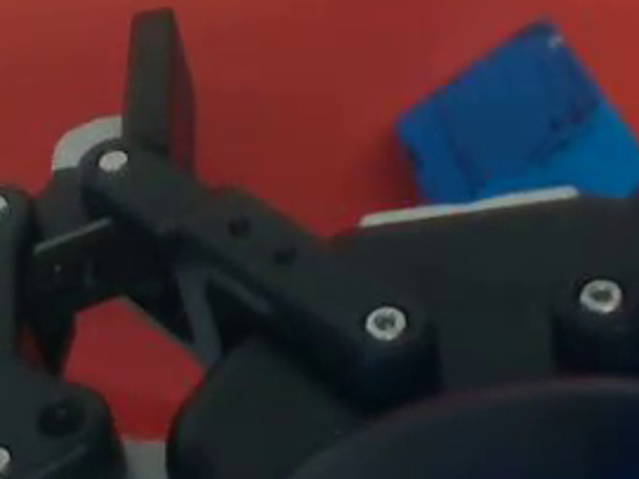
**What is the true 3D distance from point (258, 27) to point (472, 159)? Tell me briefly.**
The 3D distance between point (258, 27) and point (472, 159) comes to 6.4 cm.

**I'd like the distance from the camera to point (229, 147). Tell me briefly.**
Measured from the camera, point (229, 147) is 37.9 cm away.

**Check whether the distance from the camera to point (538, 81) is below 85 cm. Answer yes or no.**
Yes.

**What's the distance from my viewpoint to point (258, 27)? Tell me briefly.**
By my estimate, point (258, 27) is 36.1 cm from the camera.

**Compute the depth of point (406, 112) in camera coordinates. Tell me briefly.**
The camera sees point (406, 112) at a depth of 38.2 cm.

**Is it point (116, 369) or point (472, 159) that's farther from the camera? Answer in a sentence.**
Of point (116, 369) and point (472, 159), the camera is farther from point (116, 369).

